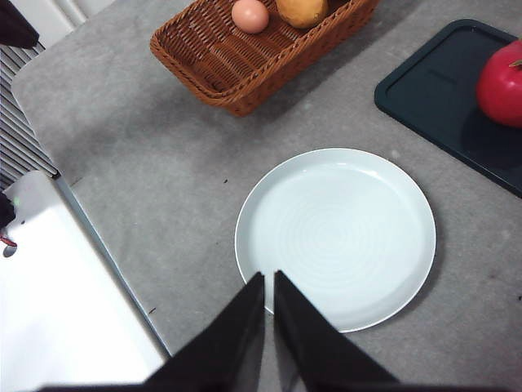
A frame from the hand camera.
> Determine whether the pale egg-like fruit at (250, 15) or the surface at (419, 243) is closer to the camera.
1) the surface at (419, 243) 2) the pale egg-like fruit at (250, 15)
1
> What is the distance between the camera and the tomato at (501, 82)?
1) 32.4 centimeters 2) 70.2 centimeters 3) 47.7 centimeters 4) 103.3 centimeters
1
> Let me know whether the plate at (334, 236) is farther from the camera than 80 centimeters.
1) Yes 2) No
2
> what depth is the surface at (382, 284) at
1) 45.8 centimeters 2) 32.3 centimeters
2
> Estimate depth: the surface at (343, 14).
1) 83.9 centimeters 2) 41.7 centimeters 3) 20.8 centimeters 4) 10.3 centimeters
2
